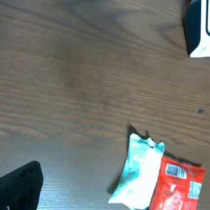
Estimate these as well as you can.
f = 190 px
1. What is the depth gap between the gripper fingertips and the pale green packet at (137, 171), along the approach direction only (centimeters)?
18.1 centimeters
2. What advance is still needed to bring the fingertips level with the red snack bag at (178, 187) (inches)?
7.1 inches
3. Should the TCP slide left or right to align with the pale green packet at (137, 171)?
Right
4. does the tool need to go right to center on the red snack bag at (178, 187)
Yes
